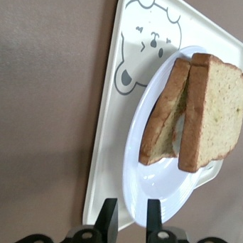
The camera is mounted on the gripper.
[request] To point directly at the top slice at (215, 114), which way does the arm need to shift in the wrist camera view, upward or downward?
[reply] Up
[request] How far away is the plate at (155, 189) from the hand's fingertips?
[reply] About 7.2 in
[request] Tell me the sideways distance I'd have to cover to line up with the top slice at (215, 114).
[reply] Right 3.1 in
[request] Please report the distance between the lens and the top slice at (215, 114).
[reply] About 11.5 in
